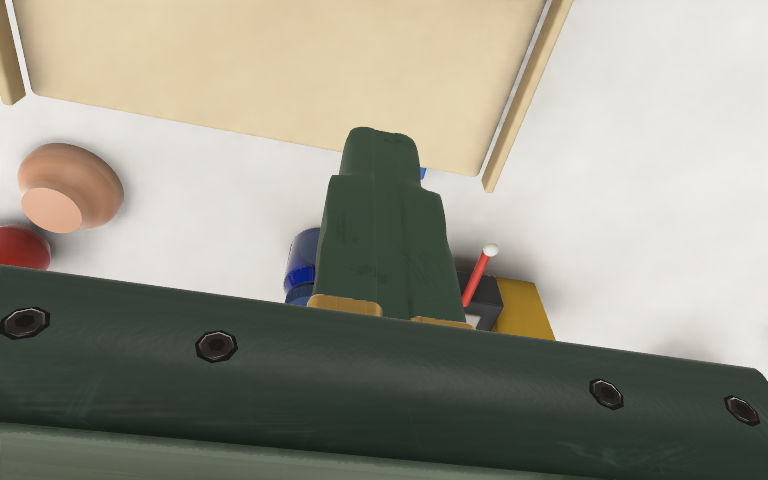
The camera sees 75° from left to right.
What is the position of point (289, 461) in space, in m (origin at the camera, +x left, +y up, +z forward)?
(0.009, -0.022, 0.050)

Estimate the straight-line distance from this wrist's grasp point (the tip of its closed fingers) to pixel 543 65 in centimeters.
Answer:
16.9

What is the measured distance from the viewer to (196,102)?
11.82 inches

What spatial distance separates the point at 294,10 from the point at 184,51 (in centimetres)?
6.8

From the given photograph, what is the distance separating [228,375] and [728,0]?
1.271 ft

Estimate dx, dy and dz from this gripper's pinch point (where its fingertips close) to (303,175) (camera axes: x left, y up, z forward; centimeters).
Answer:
(6.0, 2.6, 23.8)

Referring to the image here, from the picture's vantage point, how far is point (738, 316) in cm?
49.9

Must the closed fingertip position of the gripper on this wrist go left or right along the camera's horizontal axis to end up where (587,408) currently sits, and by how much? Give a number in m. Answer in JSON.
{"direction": "right", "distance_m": 0.028}

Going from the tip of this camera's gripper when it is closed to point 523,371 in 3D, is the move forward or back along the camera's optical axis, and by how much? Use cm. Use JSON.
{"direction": "back", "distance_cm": 8.4}

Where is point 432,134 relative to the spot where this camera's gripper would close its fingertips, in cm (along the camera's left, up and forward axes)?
(-3.3, 4.3, 16.6)

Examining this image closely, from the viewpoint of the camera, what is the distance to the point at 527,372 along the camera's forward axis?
0.218ft

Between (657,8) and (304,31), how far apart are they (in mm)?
224

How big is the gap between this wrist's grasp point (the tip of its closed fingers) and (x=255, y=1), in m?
0.17

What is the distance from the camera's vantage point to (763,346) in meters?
0.53

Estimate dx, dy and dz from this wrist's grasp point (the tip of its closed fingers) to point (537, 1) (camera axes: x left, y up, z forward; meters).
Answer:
(-0.085, 0.104, 0.118)

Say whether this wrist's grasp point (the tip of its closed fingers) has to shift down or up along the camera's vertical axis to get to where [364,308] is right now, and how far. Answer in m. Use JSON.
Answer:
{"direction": "down", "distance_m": 0.035}

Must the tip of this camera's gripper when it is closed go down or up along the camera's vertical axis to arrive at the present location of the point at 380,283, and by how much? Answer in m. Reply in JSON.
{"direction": "down", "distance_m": 0.032}

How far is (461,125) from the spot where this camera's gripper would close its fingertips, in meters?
0.18

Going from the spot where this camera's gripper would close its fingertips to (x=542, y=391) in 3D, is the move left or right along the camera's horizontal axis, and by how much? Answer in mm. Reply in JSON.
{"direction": "right", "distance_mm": 23}

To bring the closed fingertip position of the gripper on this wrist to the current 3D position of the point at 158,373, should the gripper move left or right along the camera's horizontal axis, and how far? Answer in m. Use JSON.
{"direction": "left", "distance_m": 0.022}
